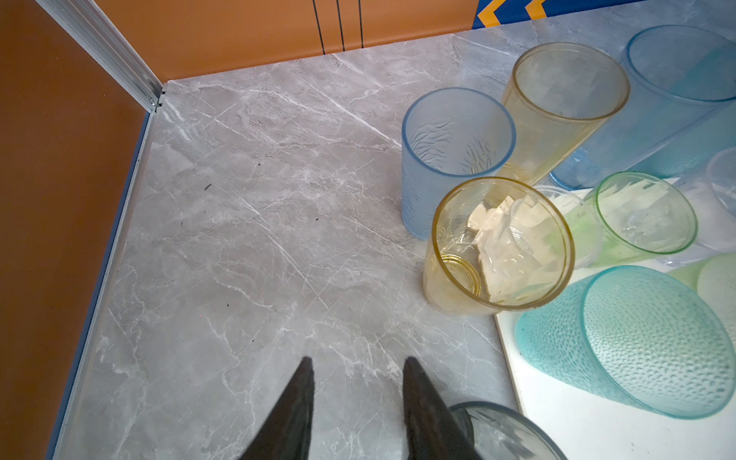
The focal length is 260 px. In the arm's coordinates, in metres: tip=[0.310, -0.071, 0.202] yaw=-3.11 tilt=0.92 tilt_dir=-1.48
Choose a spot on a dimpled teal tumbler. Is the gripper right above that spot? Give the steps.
Dimpled teal tumbler: at (655, 371)
Going straight down, the gripper lands at: (371, 365)
Gap right in the picture ≈ 0.198 m
Gap up in the picture ≈ -0.005 m
Picture right, in the arm's axes = (cos(yaw), sin(yaw)) = (cos(-3.11), sin(-3.11)) = (-1.000, -0.032)
Picture up, in the arm's axes = (-sin(yaw), cos(yaw)) = (0.032, -1.000)
Move = gap right * picture right + gap up * picture up = 0.198 * (-1.000, -0.032) + (-0.005) * (0.032, -1.000) = (-0.198, -0.001) m
Target = tip + move = (0.310, -0.071) + (-0.198, -0.001) = (0.112, -0.072) m
Length of the move = sqrt((-0.198)^2 + (-0.001)^2) = 0.198 m
Lined up (within 0.02 m)? 0.198 >= 0.02, so no
